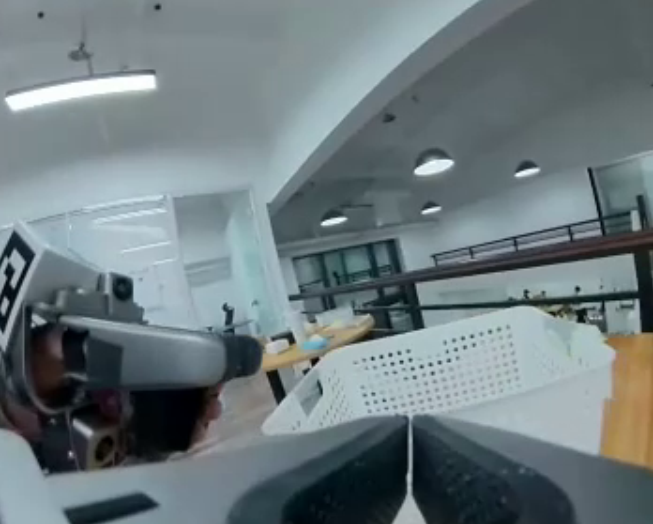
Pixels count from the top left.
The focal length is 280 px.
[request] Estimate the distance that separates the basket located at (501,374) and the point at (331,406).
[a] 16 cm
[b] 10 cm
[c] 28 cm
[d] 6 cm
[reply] [c]
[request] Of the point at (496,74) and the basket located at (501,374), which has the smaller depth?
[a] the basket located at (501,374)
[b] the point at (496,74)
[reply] [a]
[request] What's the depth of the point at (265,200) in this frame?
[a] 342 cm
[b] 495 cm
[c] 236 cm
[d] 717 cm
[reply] [a]
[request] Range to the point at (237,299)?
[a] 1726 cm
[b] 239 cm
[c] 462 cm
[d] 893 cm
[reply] [c]
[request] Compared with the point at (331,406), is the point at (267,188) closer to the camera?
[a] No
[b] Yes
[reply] [a]
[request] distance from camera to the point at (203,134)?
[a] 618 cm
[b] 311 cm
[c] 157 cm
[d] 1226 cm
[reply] [b]
